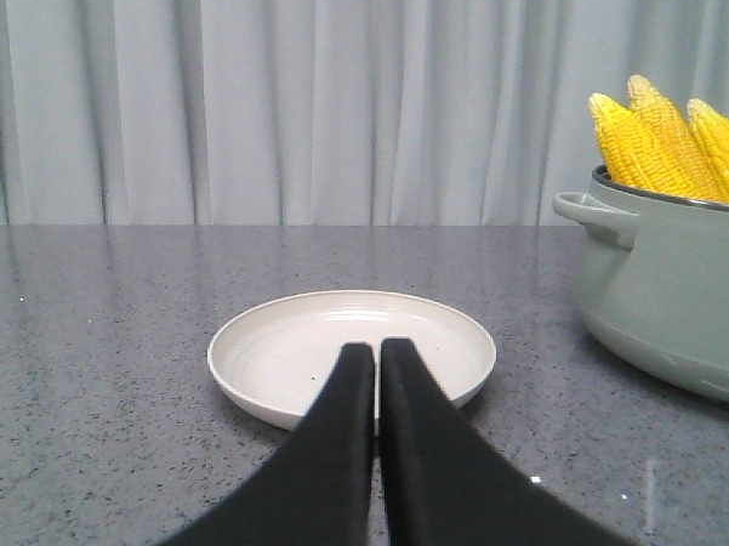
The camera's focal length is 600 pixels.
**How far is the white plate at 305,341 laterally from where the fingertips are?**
left: 5.0cm

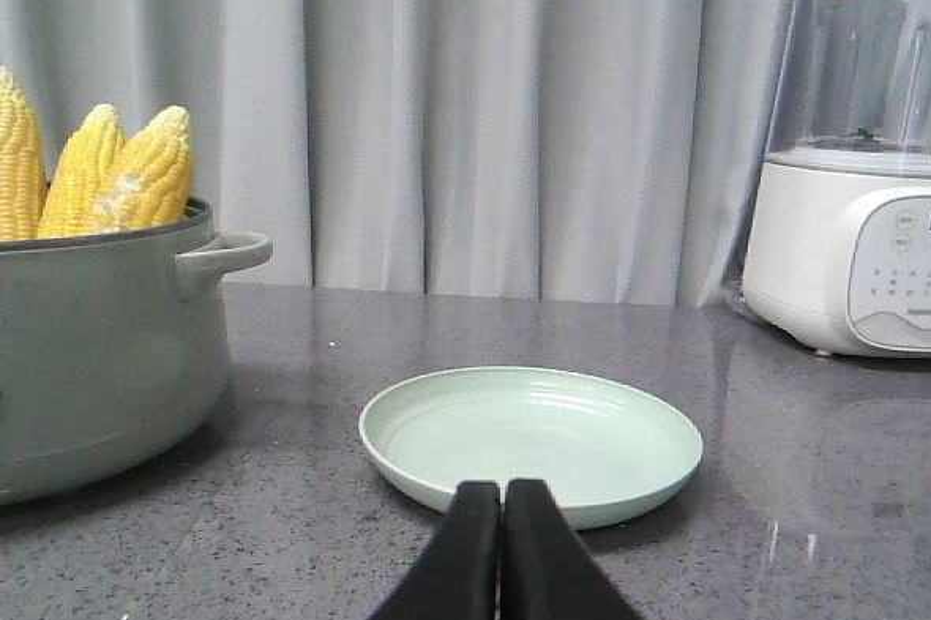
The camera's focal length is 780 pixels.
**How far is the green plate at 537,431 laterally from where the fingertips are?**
right: 2.2cm

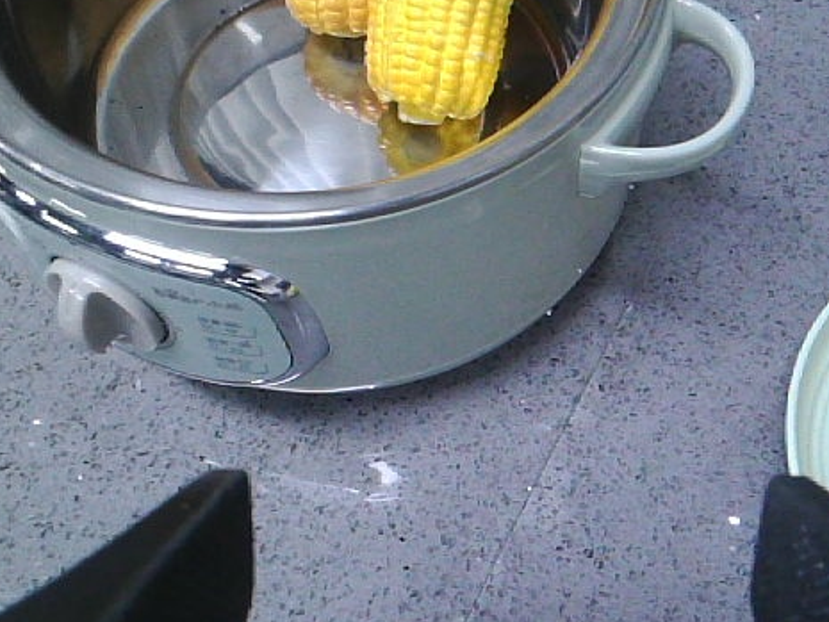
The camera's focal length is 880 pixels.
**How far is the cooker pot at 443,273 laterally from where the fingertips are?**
left: 2.1cm

